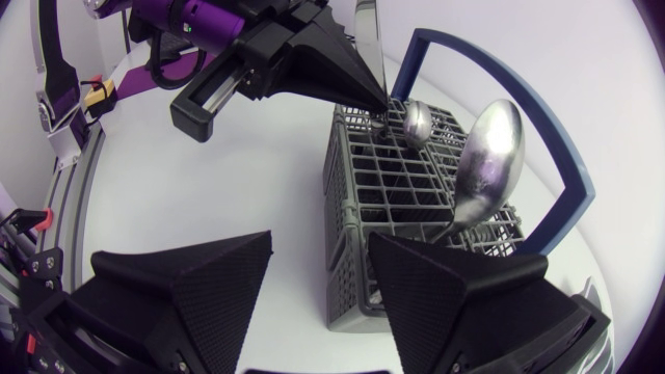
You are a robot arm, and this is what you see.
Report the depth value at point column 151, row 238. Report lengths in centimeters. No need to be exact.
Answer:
Roughly 21 cm from the viewpoint.
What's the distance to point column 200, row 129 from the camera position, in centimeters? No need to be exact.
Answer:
Approximately 9 cm.
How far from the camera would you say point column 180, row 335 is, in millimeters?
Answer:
Around 39 mm.
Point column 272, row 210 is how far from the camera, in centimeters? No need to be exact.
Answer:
It's about 27 cm away.
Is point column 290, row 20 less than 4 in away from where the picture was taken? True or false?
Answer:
False
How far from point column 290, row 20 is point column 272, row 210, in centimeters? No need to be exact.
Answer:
Somewhere around 20 cm.
